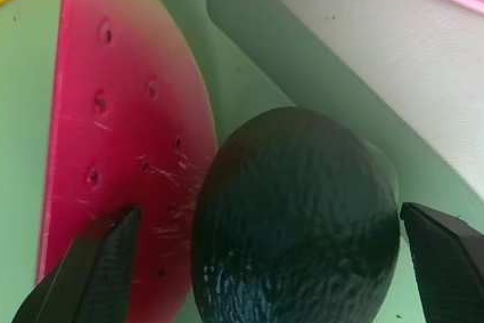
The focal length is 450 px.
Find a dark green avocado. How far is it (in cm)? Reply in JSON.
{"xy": [296, 251], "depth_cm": 10.3}
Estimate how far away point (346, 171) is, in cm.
10.5
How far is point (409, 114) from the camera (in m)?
0.156
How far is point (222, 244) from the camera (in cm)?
10.8
